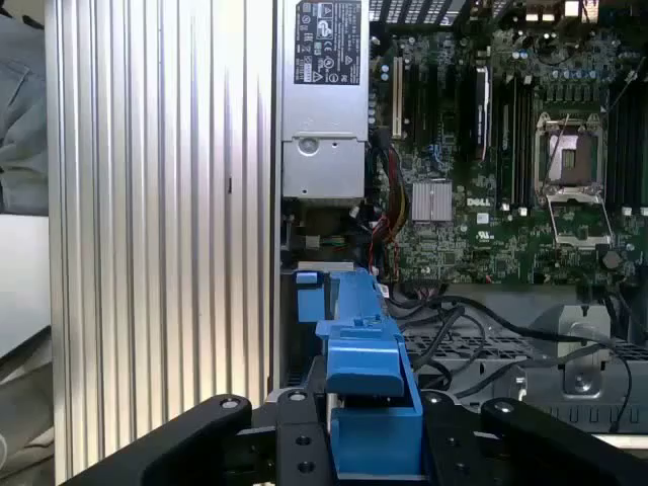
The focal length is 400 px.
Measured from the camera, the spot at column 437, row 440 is 89 millimetres away.
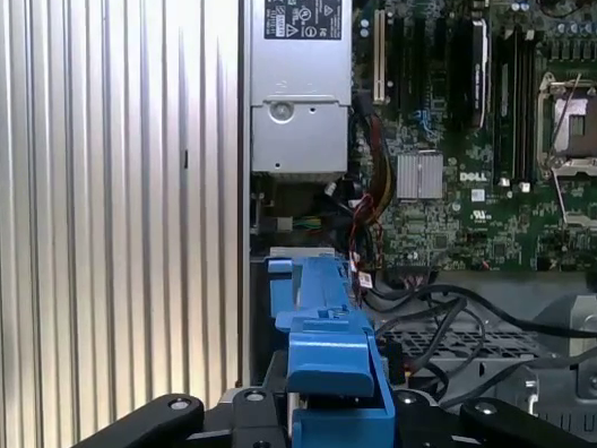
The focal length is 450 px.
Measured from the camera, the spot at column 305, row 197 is 436 millimetres away.
